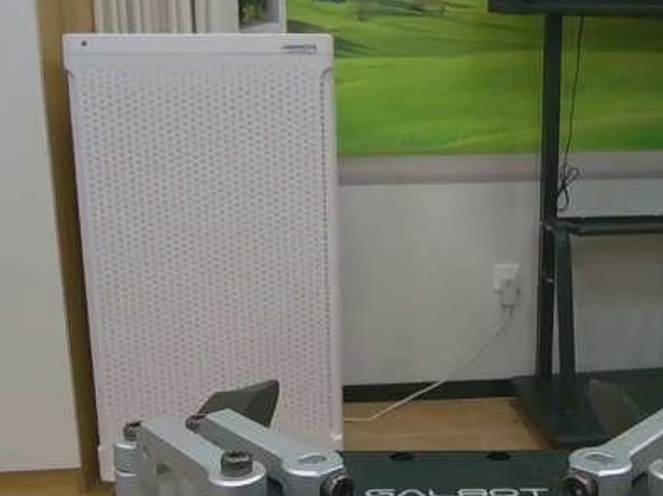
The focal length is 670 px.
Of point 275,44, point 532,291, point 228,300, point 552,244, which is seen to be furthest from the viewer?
point 532,291

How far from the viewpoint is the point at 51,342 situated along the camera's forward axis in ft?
5.14

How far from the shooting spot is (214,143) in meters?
1.45

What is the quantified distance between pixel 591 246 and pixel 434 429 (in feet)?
2.45

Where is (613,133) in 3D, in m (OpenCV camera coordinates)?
(0.860, -0.350, 1.935)

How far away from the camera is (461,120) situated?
6.368ft

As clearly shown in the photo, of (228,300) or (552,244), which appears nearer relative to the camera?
(228,300)

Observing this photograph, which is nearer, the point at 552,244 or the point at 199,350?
the point at 199,350

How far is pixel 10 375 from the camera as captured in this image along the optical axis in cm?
158.5

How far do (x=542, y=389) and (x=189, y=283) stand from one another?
3.563ft

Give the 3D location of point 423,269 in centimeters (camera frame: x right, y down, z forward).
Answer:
(28.6, 6.8, 203.3)

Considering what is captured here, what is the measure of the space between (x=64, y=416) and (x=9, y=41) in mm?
840

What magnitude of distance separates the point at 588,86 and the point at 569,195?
13.14 inches

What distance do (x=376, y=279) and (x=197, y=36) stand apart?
93.2 cm

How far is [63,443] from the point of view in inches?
63.55

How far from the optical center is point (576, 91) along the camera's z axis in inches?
75.35

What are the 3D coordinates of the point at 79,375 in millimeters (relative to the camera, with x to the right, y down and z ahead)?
(-578, 296, 1597)

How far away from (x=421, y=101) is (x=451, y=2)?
0.972ft

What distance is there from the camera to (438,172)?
1973 mm

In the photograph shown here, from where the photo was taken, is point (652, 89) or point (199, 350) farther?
point (652, 89)

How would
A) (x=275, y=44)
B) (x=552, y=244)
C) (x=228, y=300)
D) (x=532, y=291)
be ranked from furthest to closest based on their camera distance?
(x=532, y=291) → (x=552, y=244) → (x=228, y=300) → (x=275, y=44)

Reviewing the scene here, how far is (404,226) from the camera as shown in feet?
6.59

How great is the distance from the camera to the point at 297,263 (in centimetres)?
149.6
